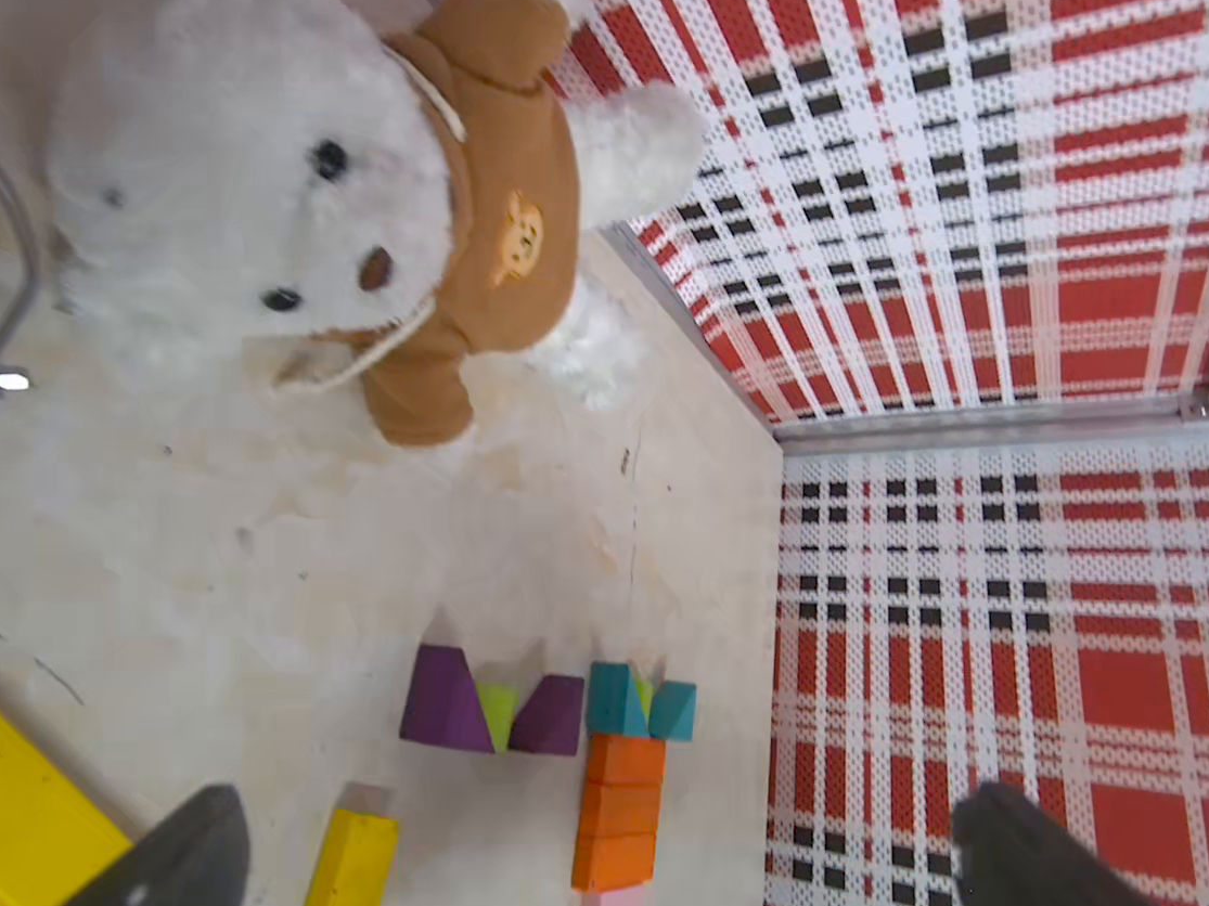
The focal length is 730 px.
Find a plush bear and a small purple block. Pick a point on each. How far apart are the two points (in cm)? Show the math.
Plush bear: pixel (303, 182), depth ≈ 22.2 cm
Small purple block: pixel (549, 720), depth ≈ 42.5 cm
Offset in the image plane ≈ 24.0 cm
Depth offset = 42.5 - 22.2 = 20.3 cm
Distance = √(offset in the image plane² + depth offset²) = √(24.0² + 20.3²) = 31.4 cm
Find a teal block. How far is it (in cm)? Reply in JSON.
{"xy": [671, 724], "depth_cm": 54.1}
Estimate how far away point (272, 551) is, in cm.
30.0
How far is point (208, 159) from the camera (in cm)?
20.5
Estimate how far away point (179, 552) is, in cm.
26.7
